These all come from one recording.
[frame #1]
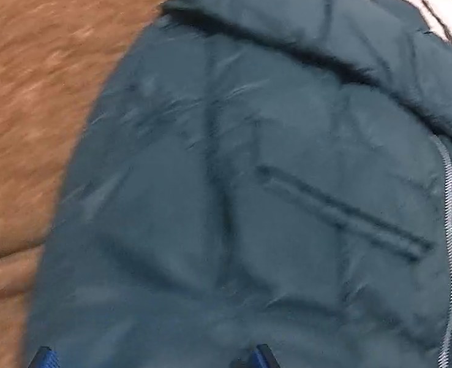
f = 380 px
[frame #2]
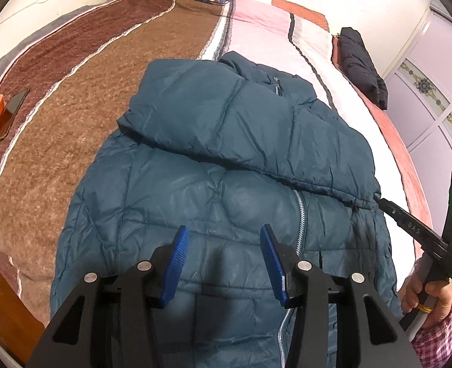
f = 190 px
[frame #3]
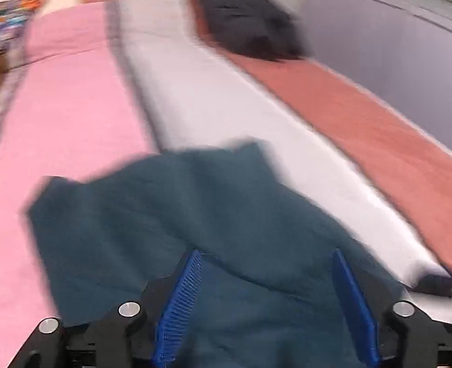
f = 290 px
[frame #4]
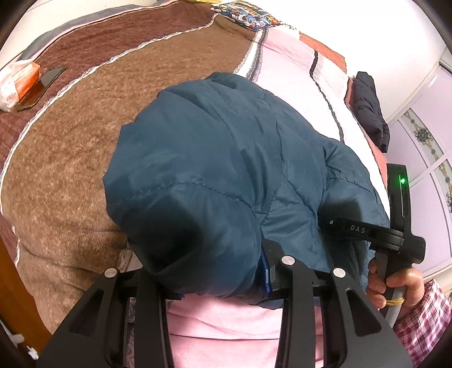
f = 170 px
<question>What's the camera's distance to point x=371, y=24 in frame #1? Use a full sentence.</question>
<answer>Seen from the camera, point x=371, y=24 in frame #1 lies at a depth of 306 mm.</answer>
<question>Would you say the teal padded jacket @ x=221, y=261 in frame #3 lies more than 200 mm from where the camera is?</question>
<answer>Yep</answer>
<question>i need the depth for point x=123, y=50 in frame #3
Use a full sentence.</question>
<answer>The distance from the camera to point x=123, y=50 in frame #3 is 858 mm.</answer>
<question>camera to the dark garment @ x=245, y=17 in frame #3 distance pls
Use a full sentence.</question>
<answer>The dark garment @ x=245, y=17 in frame #3 lies at roughly 871 mm from the camera.</answer>
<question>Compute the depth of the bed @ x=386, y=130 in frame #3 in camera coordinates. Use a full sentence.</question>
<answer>The camera sees the bed @ x=386, y=130 in frame #3 at a depth of 593 mm.</answer>
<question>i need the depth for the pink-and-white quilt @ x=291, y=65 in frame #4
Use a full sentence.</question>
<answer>The photo places the pink-and-white quilt @ x=291, y=65 in frame #4 at a depth of 721 mm.</answer>
